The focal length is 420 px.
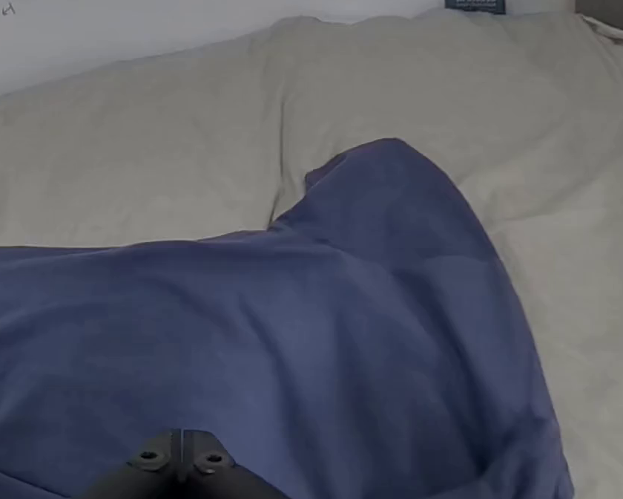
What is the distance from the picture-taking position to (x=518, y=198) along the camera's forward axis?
1.319 ft

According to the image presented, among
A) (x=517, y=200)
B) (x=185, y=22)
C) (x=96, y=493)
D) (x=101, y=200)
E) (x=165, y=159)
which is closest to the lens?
(x=96, y=493)

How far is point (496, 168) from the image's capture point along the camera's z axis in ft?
1.433

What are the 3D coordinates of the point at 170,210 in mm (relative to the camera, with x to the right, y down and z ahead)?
(-151, -43, 438)

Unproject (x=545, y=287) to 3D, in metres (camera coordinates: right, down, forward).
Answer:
(0.199, 0.030, 0.328)

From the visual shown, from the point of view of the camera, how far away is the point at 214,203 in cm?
44.0

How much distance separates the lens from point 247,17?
3.212ft

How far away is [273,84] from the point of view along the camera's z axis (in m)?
0.660

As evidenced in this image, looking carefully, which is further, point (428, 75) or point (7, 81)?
point (7, 81)

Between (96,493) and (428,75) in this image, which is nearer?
(96,493)

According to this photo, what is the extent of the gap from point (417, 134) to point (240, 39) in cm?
60.8

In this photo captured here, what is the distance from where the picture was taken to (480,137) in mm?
480

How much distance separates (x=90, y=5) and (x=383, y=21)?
76.9cm

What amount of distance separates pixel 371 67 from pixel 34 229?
22.79 inches

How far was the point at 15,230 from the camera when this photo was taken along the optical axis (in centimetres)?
43.7

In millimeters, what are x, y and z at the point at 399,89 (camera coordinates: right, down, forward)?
(139, -230, 597)

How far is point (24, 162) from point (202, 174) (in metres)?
0.357

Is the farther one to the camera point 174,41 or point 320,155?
point 174,41

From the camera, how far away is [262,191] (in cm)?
44.4

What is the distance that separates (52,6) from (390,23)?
902mm

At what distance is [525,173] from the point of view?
1.403ft

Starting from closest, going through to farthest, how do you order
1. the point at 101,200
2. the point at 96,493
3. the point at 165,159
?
the point at 96,493
the point at 101,200
the point at 165,159

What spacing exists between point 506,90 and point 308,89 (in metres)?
0.301
